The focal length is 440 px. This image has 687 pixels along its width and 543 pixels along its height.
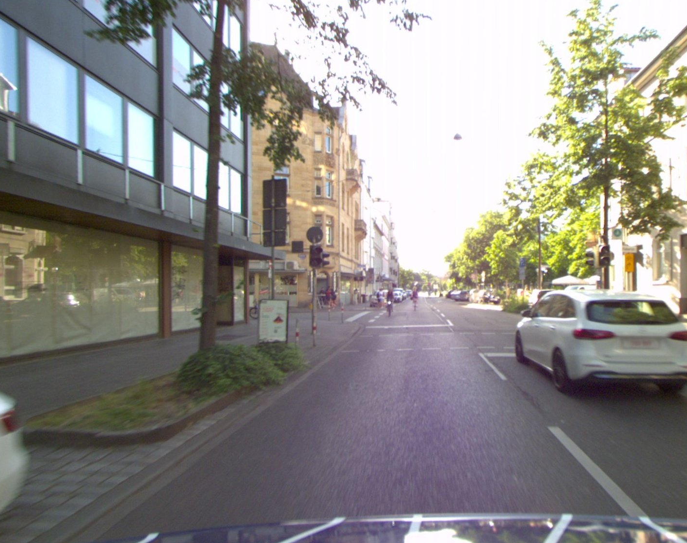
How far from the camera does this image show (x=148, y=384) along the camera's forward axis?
8.06 meters

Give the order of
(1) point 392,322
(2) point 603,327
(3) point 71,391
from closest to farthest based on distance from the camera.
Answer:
(2) point 603,327
(3) point 71,391
(1) point 392,322

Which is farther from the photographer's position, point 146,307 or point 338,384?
point 146,307

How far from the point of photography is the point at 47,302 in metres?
9.87

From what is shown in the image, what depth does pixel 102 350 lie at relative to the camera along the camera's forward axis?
440 inches

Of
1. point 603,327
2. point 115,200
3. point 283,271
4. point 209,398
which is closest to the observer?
point 603,327

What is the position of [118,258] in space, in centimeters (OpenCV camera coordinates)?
(-527, -27, 1188)

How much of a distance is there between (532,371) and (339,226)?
32616 millimetres

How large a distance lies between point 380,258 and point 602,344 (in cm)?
7298

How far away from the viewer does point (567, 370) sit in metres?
5.57

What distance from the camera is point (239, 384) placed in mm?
6809

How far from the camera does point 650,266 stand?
21513 mm

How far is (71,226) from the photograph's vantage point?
9954 mm

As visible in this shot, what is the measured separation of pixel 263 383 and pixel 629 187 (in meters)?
15.7

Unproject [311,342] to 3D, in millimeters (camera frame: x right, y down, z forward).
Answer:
(-857, 2271, 14223)

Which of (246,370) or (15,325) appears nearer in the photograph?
(246,370)

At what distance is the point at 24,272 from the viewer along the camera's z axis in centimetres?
942

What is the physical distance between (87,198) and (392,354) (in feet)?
25.5

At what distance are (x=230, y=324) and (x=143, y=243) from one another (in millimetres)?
6163

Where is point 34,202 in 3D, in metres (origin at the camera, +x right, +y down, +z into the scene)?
(-4.64, -1.03, 7.87)

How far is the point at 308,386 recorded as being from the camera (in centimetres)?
814

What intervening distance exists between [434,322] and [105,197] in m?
13.4

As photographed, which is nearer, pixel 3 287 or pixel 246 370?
pixel 246 370
